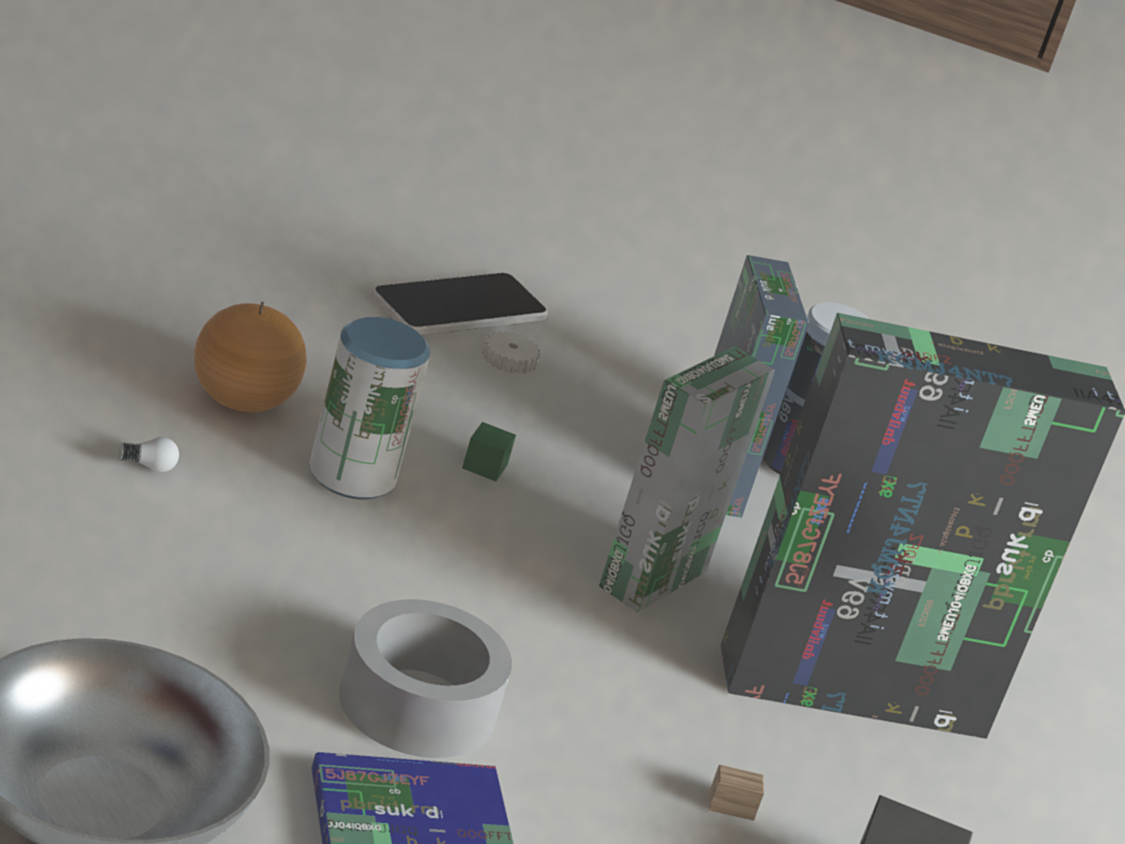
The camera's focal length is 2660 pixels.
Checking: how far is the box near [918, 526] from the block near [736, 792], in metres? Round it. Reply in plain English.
Just about 0.2 m.

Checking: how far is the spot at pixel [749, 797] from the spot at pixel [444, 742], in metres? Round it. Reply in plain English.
Just about 0.2 m.

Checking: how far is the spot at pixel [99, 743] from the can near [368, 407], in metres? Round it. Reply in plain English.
Just about 0.4 m.

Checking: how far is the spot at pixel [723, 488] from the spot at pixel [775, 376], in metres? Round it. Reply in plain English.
Just about 0.1 m.

